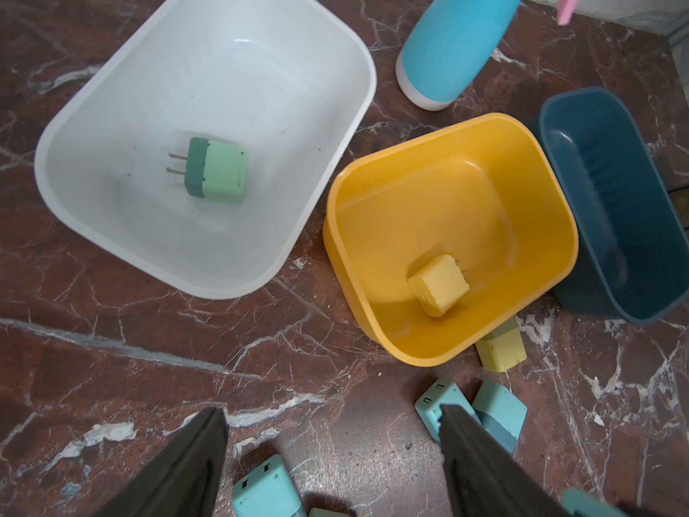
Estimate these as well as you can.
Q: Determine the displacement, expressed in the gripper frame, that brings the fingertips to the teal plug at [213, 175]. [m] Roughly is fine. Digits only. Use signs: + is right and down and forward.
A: (-0.09, -0.04, 0.17)
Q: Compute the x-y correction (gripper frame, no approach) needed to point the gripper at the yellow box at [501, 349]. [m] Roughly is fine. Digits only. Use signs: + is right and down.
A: (0.17, 0.12)
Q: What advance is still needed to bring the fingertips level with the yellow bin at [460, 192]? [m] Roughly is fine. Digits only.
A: 0.27
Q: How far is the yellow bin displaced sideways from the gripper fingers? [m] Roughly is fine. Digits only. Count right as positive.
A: 0.15
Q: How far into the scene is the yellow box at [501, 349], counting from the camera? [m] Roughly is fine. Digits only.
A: 0.29
